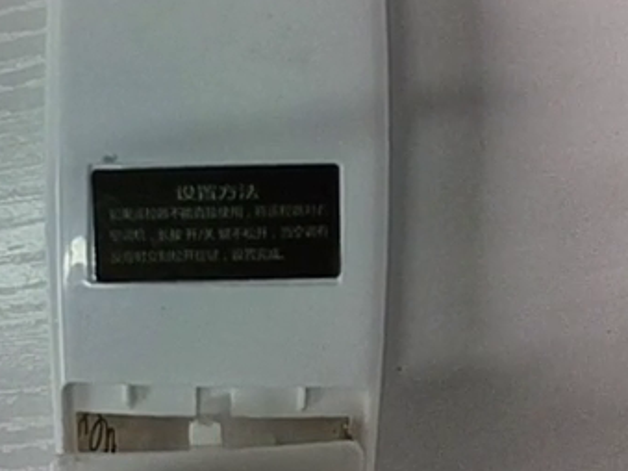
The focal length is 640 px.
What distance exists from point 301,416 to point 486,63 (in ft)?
0.233

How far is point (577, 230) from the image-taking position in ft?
0.392

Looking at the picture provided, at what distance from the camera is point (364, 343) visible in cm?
9.8

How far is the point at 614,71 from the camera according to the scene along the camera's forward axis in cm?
11.8

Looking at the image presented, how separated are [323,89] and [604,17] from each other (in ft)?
0.221

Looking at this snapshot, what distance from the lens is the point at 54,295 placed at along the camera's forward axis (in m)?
0.093

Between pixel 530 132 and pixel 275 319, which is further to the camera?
pixel 530 132

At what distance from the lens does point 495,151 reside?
116 mm

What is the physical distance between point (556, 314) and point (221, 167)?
7.3cm

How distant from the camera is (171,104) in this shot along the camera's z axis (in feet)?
0.294

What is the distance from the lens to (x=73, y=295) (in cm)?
9.1

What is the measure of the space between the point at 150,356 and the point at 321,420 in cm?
2.9

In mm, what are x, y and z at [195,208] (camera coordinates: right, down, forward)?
(-17, -4, 92)

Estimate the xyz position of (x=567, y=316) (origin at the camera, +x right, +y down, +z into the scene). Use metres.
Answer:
(0.051, 0.016, 0.121)

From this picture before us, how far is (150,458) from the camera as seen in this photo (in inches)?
3.50

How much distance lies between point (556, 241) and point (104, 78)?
87 mm

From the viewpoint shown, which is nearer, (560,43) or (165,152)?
(165,152)

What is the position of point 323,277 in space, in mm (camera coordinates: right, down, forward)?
(1, 6, 95)

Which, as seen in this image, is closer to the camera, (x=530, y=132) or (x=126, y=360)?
(x=126, y=360)

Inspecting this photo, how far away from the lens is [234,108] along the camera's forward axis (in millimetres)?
91

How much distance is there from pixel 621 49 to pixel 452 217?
0.168 ft
